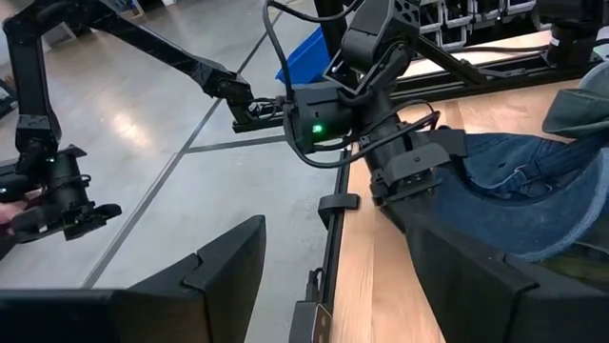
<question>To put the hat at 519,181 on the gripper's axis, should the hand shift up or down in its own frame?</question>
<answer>Down.</answer>
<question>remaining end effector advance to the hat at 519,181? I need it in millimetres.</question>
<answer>About 249 mm.</answer>
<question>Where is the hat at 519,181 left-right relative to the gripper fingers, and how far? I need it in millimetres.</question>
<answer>248 mm to the right.</answer>
